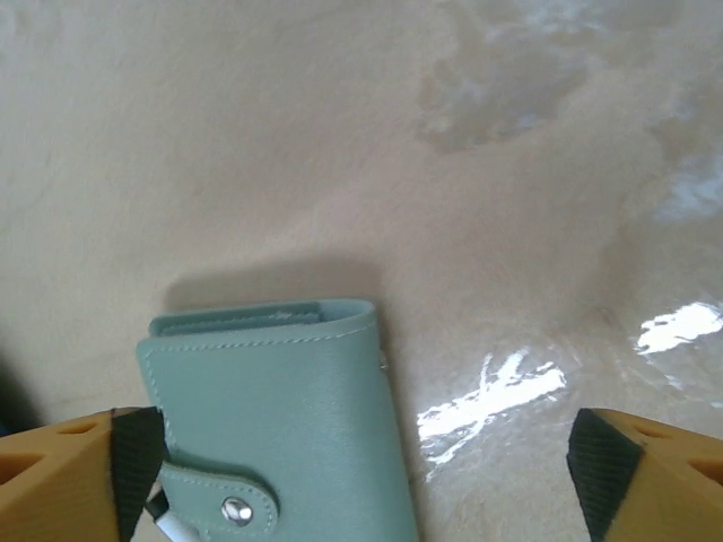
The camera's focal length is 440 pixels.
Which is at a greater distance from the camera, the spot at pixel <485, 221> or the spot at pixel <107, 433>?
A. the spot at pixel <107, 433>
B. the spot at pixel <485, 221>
B.
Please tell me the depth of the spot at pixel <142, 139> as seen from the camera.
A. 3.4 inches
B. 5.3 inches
B.
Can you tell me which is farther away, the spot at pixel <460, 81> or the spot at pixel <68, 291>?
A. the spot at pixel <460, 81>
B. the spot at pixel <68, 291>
B.
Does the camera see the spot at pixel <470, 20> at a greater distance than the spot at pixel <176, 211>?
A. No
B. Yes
A.
